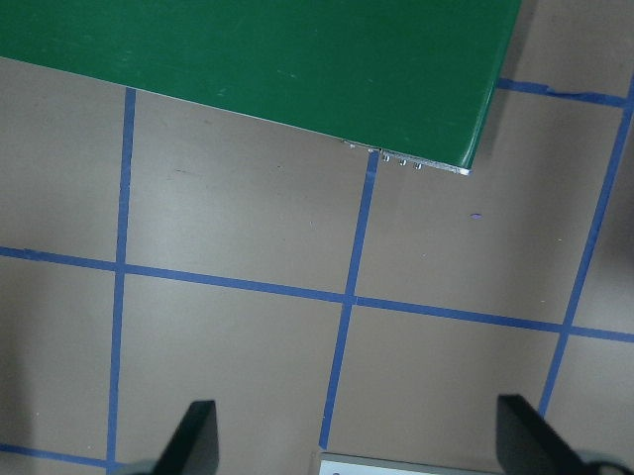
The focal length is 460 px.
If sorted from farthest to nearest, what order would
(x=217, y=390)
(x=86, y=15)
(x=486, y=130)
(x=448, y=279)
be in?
(x=217, y=390), (x=448, y=279), (x=486, y=130), (x=86, y=15)

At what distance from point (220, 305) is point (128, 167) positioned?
170 millimetres

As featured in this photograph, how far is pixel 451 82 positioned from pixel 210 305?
32.5 centimetres

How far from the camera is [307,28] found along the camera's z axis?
14.35 inches

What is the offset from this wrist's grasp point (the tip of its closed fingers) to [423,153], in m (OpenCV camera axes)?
(0.073, -0.128, 0.224)

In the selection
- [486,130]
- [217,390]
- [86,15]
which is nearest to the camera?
[86,15]

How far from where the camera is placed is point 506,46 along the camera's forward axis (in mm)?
368

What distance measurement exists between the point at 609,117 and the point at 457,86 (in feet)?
0.612

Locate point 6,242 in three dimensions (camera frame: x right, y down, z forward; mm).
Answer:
(-334, 9, 480)

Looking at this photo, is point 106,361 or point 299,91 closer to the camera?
point 299,91

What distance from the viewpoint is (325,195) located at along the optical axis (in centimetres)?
46.6

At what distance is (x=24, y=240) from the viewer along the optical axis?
47.9cm

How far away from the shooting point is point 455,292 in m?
0.488

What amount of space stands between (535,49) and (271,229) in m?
0.308

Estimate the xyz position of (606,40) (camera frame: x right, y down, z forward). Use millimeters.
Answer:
(268, -184, 430)

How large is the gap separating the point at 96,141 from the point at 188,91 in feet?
0.468

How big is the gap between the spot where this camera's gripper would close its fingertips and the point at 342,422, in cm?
39.7

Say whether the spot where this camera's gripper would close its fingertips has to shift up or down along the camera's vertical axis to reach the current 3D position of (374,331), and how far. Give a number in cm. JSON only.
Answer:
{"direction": "down", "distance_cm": 4.5}

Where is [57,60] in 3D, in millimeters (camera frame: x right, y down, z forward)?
(-216, -142, 371)

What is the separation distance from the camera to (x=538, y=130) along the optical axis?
45.0 cm

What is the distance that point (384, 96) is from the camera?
37.4 centimetres

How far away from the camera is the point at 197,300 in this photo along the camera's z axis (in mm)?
492

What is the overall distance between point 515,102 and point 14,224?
52.3 centimetres

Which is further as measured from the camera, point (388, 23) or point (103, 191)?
point (103, 191)

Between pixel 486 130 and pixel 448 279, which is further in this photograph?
pixel 448 279

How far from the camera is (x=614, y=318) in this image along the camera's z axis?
49.4 centimetres

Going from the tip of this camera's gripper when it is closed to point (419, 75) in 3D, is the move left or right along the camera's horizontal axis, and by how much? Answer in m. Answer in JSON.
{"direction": "right", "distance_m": 0.067}
